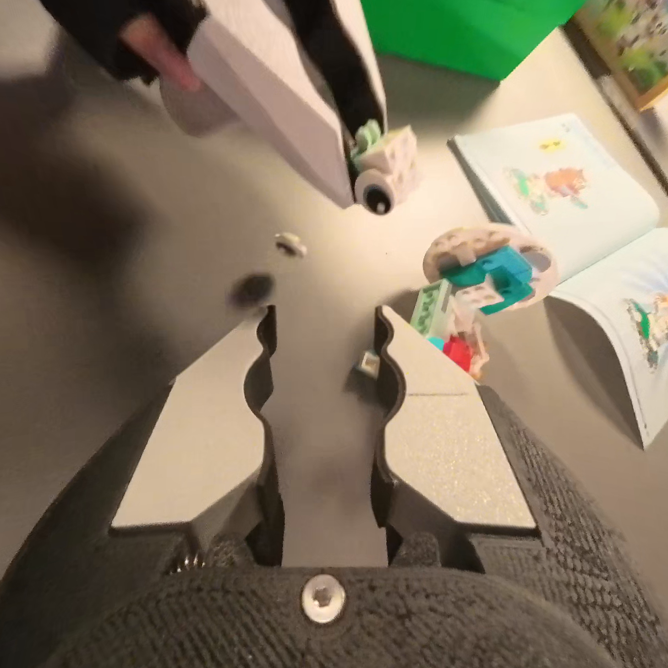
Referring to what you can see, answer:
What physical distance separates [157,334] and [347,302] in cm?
9.2

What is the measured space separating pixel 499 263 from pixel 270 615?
0.164m

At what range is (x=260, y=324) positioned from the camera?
120 mm

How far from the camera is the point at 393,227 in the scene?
22.2cm

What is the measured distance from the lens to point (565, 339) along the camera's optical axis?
0.809 ft

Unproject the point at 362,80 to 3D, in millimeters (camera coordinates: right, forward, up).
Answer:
(9, 124, 84)

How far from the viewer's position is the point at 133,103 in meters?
0.183

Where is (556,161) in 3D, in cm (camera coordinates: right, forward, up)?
(17.7, 30.2, 13.8)

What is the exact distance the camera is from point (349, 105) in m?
0.130

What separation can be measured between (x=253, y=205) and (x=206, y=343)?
7.8 centimetres

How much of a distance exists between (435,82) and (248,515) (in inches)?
12.76

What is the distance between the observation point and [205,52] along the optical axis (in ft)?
0.316

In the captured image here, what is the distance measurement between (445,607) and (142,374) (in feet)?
0.443

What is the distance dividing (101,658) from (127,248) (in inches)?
5.98

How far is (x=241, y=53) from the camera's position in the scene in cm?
9.6

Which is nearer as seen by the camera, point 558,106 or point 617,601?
point 617,601

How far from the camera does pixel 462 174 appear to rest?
26.1 centimetres

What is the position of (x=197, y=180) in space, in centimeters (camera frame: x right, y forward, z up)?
(-6.8, 18.3, 7.6)

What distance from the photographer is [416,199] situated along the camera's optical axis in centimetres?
23.6
